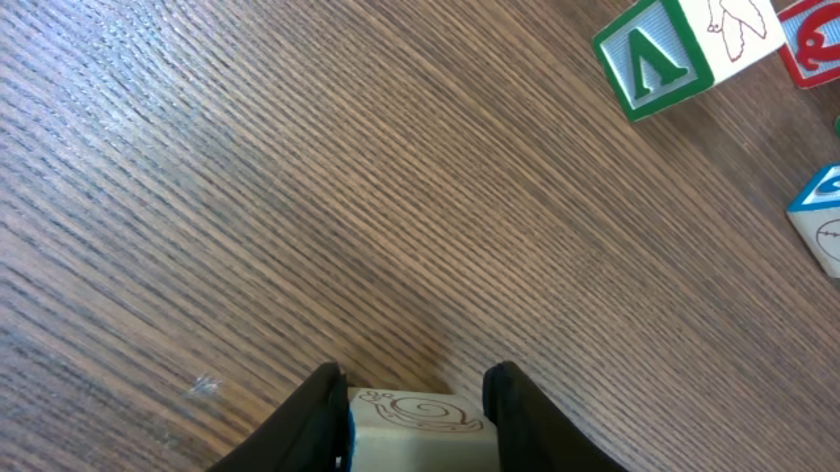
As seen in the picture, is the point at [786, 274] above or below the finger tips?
above
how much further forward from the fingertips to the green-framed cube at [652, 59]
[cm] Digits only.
5.8
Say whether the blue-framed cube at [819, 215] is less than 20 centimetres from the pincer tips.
yep
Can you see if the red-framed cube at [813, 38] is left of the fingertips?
nope
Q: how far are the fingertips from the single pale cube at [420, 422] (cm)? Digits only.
1.3
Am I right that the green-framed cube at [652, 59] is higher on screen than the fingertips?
yep
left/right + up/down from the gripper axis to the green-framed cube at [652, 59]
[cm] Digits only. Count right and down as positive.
[+6.6, -6.5]
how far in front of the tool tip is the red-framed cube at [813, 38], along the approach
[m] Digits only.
0.093
